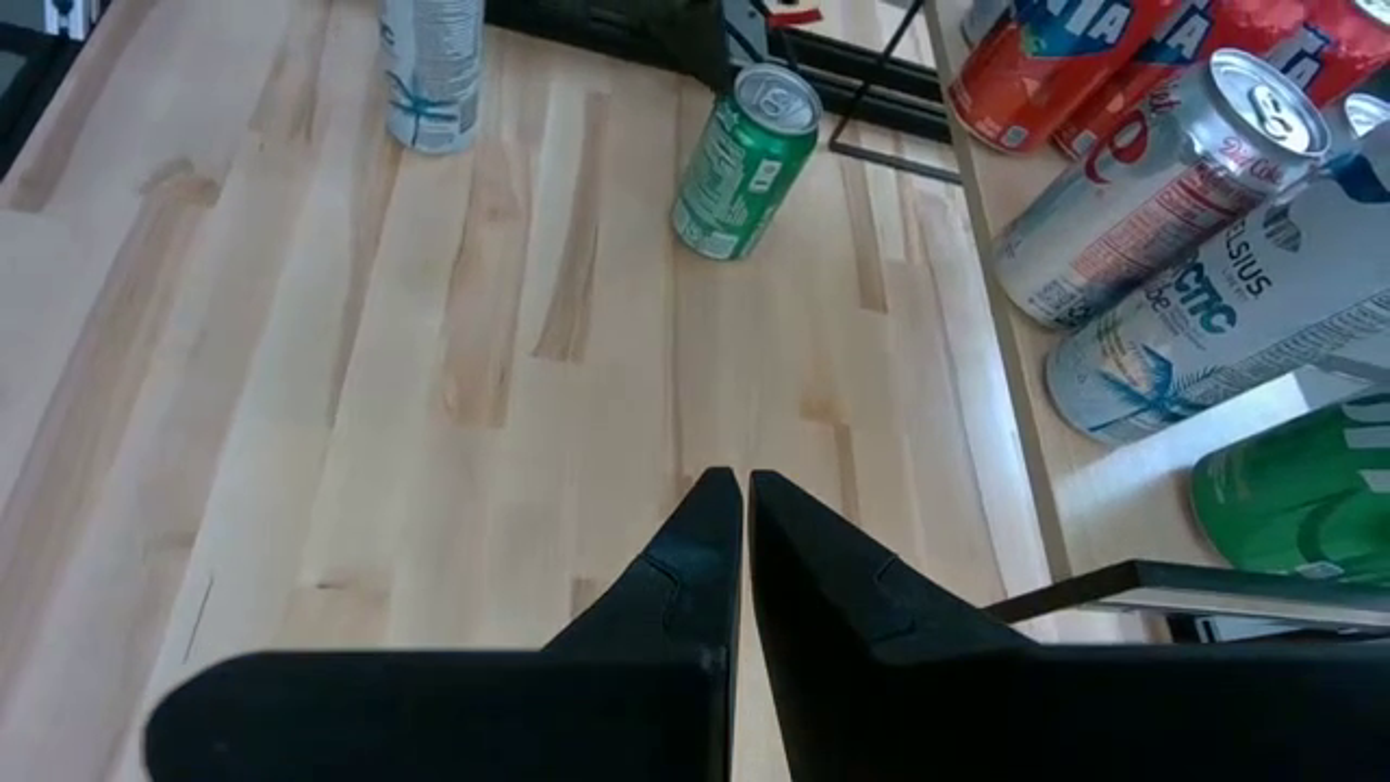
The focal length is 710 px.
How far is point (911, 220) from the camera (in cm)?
57.6
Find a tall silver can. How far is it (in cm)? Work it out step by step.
Location: (1275, 294)
Endpoints: (1207, 244), (1291, 371)
Apparent size = √((1291 − 1207)² + (371 − 244)²) = 152 px
Physical size ≈ 5.4 cm
Distance = focal length × physical size / apparent size = 710 × 5.4 / 152 = 25.2 cm
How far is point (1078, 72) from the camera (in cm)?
35.0
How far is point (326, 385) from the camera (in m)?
0.375
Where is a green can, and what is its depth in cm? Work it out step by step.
Location: (754, 148)
Endpoints: (700, 253), (791, 72)
Apparent size = √((791 − 700)² + (253 − 72)²) = 203 px
Physical size ≈ 12.4 cm
Distance = focal length × physical size / apparent size = 710 × 12.4 / 203 = 43.4 cm
